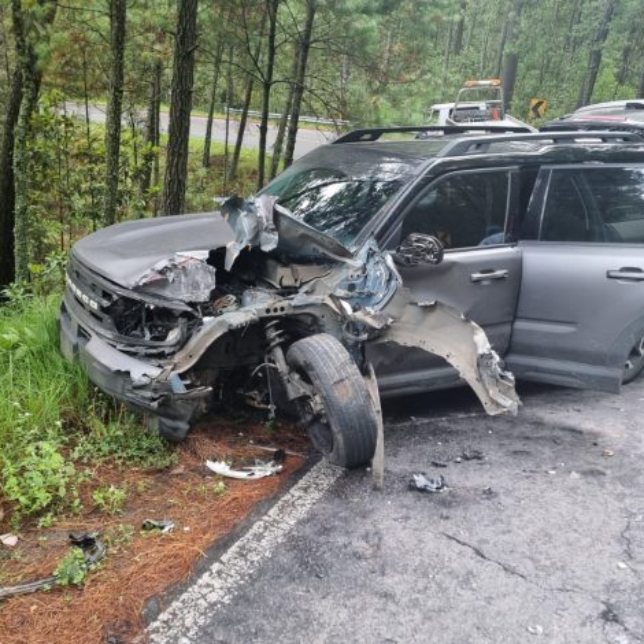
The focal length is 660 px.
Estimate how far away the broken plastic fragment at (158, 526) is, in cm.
327.5
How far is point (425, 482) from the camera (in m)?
3.752
